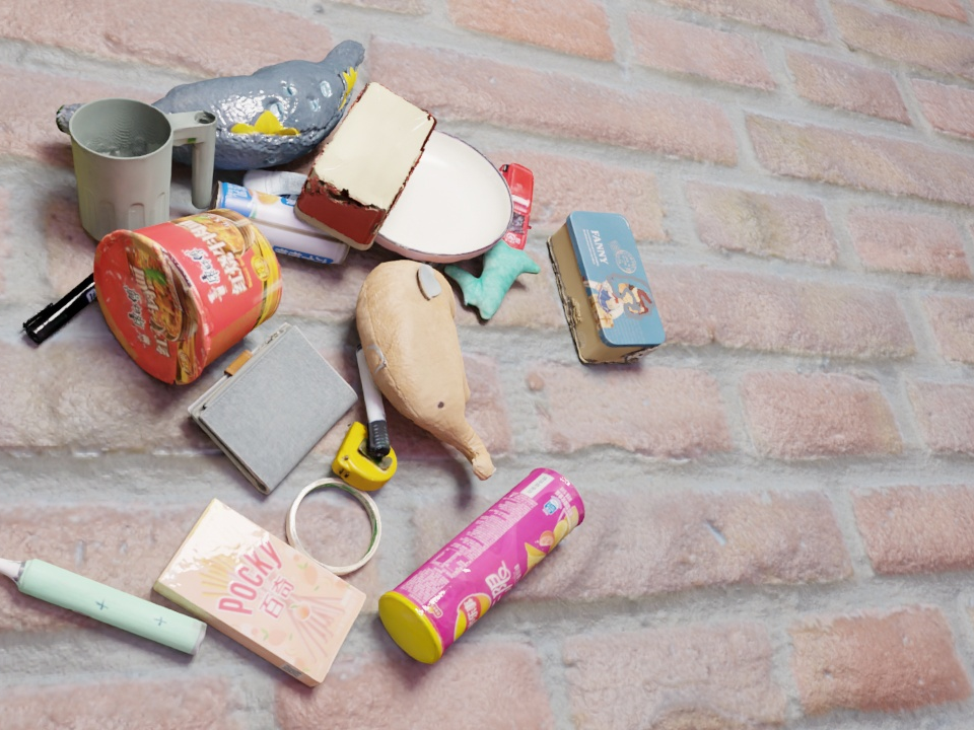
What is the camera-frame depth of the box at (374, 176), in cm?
90.7
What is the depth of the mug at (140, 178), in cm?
82.6
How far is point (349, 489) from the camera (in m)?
0.818
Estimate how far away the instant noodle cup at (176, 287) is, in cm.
80.4
